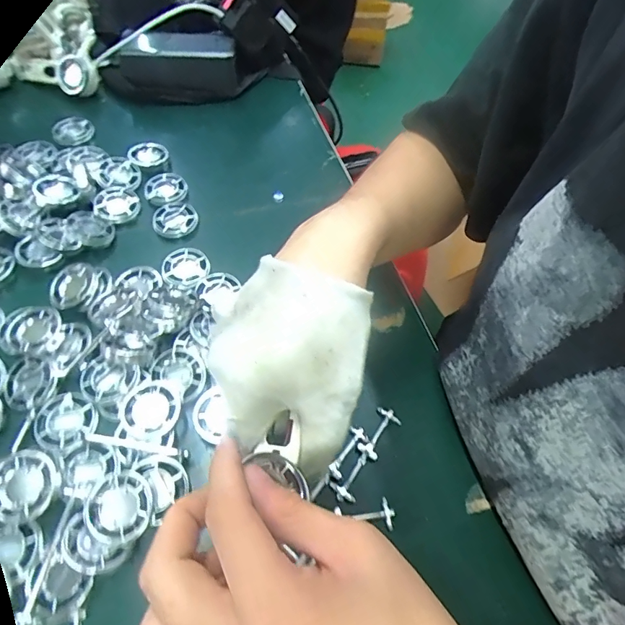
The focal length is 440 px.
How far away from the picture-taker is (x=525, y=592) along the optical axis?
0.901 ft

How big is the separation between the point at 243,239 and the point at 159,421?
0.206 metres

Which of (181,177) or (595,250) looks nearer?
(595,250)

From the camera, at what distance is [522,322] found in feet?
0.756

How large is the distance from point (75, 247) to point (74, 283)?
0.140 ft

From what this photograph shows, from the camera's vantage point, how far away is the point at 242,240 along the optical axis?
0.437 meters

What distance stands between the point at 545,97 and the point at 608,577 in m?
0.269

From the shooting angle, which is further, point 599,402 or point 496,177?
point 496,177

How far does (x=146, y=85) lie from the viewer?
20.28 inches

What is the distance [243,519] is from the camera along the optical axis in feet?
0.555

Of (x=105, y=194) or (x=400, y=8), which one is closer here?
(x=105, y=194)

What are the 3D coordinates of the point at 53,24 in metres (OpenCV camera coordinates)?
(-0.343, -0.381, 0.585)

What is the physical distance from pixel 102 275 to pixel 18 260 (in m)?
0.077

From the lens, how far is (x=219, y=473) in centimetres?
18.7

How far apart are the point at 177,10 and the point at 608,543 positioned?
24.26 inches

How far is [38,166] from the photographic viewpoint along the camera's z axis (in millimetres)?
431

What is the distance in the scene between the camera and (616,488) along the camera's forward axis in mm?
221

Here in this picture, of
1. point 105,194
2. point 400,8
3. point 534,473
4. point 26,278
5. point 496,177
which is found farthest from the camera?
point 400,8

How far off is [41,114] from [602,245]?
0.627 m

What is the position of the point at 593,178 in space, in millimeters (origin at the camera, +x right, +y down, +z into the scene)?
(122, -58, 193)

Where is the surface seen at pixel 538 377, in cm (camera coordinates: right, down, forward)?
(11.8, 3.4, 23.3)

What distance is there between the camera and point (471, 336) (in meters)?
0.299

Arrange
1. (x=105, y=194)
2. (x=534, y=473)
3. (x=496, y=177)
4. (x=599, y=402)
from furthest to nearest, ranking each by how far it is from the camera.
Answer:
(x=105, y=194), (x=496, y=177), (x=534, y=473), (x=599, y=402)
